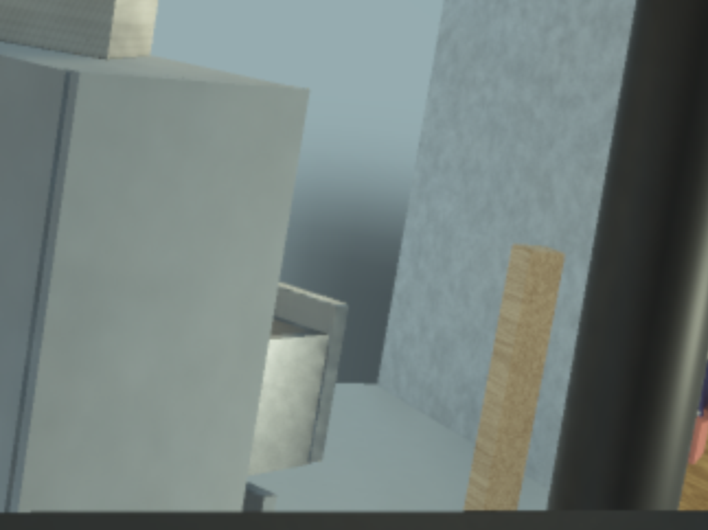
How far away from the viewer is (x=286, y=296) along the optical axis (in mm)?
1065

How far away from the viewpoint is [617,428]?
3.332 ft

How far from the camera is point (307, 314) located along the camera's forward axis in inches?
41.51

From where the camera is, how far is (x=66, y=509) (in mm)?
872

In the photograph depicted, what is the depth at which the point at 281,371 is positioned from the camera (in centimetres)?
101.6

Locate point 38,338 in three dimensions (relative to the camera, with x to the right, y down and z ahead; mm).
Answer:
(-156, 36, 832)

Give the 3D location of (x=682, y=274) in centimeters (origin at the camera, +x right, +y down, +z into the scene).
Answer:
(18.9, 0.6, 98.9)

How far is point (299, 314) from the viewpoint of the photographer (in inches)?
41.69

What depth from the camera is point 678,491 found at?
104.2 cm

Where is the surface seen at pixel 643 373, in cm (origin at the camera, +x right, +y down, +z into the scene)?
(16.9, 6.4, 100.5)

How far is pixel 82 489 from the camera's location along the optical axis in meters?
0.877

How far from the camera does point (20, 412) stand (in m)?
0.839
